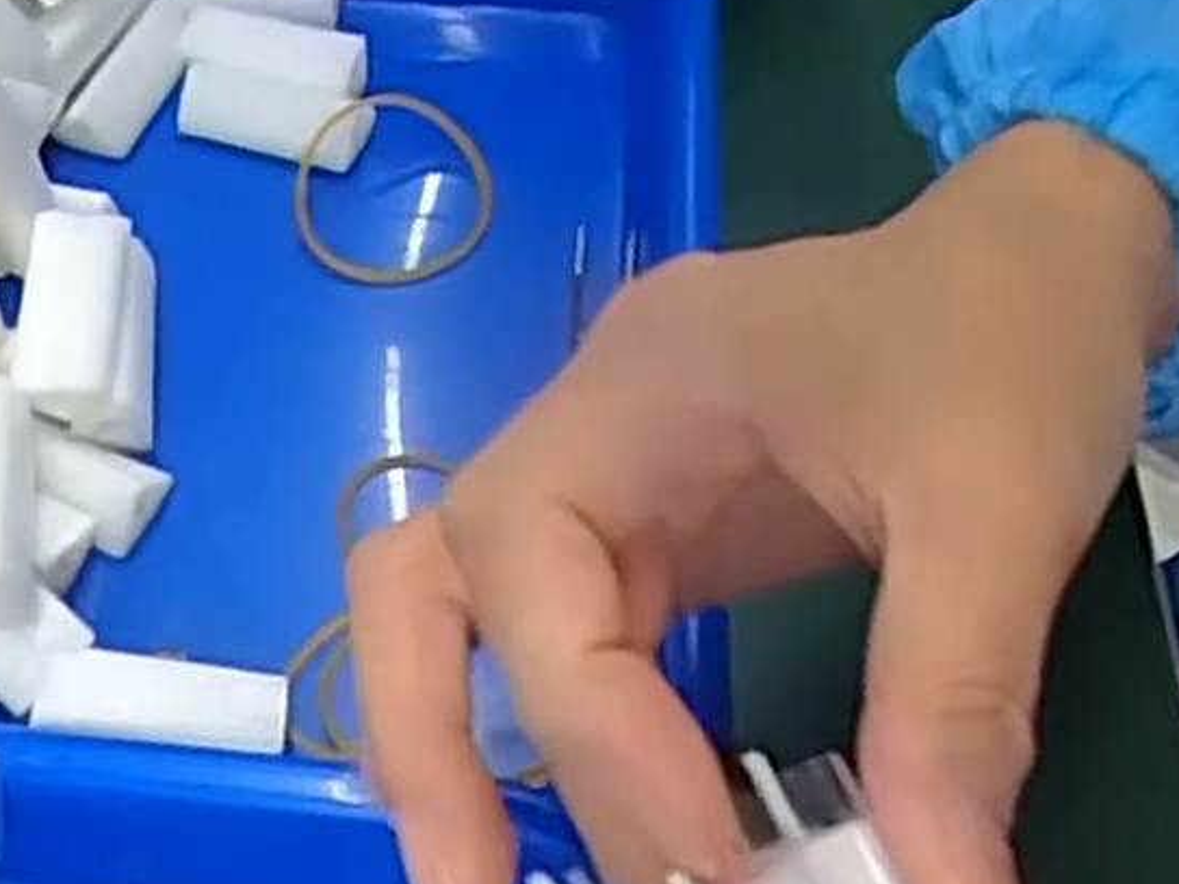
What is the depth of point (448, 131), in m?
0.407
